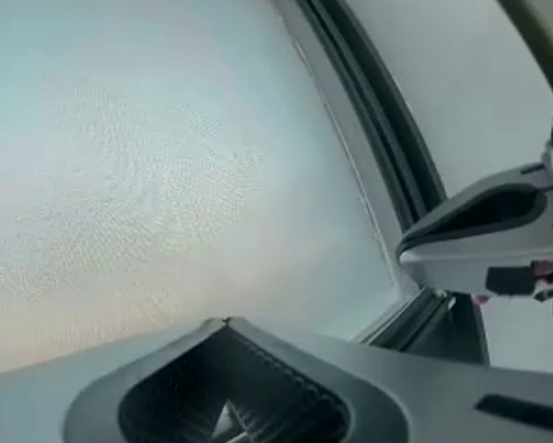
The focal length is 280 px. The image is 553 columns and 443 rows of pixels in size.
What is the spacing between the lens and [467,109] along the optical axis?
0.447m

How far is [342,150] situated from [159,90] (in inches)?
14.15

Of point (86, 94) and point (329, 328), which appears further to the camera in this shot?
point (329, 328)

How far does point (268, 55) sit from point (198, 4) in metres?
0.163

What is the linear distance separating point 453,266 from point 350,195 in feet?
1.289

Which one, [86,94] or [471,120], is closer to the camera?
[86,94]

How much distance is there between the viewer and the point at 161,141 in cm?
30.8

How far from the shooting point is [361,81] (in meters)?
0.505

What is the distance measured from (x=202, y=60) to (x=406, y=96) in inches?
15.88

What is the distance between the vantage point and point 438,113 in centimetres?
48.9

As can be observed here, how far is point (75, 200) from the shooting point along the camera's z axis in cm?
23.3

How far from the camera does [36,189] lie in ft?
0.687

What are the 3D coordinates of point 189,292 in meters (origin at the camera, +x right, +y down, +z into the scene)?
(-0.090, 0.077, 0.287)

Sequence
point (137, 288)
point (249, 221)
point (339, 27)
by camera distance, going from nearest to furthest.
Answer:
point (137, 288) → point (249, 221) → point (339, 27)

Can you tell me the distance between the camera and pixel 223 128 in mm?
374

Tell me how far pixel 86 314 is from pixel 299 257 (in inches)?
10.79

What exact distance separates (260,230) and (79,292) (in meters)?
0.224

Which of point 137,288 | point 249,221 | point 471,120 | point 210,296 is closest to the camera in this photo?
point 137,288

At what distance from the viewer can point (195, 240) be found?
12.06 inches

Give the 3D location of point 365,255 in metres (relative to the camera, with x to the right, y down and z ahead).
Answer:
(0.155, 0.059, 0.496)

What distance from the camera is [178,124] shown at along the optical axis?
0.329m

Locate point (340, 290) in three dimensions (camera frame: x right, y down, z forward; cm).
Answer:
(9.9, 10.5, 43.4)

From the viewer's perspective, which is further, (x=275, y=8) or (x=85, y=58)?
(x=275, y=8)
